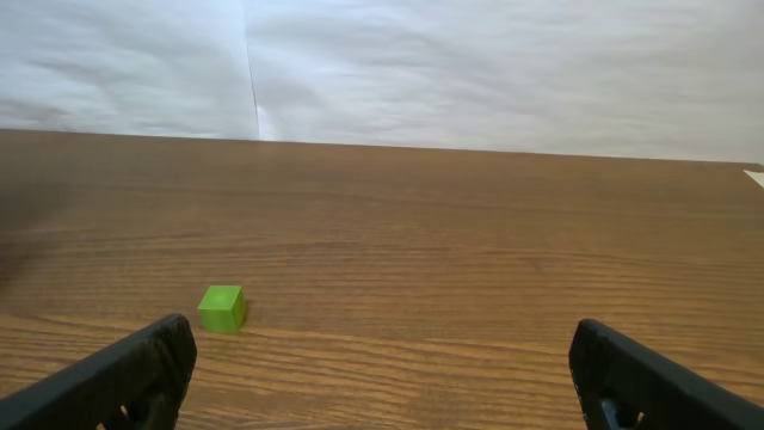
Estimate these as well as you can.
### For my lab report, what is the width of the small green plastic cube (metres)?
The small green plastic cube: about 0.036 m.

### So how far away from us is the small green plastic cube in this picture (metres)?
That's 0.300 m.

